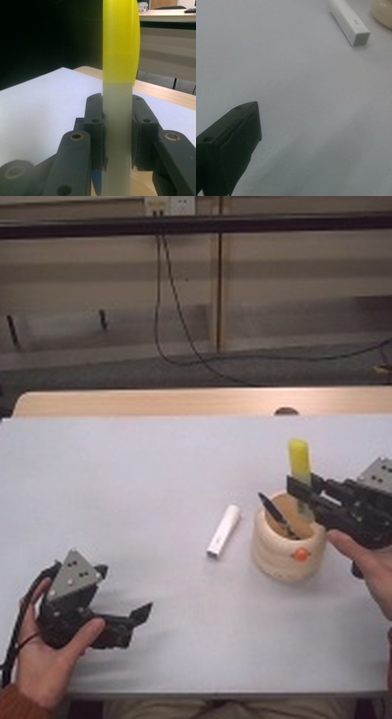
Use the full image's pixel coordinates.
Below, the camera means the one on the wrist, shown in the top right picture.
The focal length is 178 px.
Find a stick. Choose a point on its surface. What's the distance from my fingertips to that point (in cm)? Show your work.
Where the fingertips would meet: at (335, 109), depth ≈ 11.4 cm
Stick: at (349, 22), depth ≈ 20.7 cm
Forward = object depth - fingertip depth = 20.7 - 11.4 = 9.3 cm
Right of the fingertips ≈ 2.5 cm
Down from the fingertips ≈ -9.6 cm
Distance = sqrt(forward^2 + right^2 + down^2) = sqrt(9.3^2 + 2.5^2 + (-9.6)^2) = 13.6 cm
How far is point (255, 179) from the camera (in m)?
0.114
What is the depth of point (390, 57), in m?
0.204
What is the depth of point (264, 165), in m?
0.120
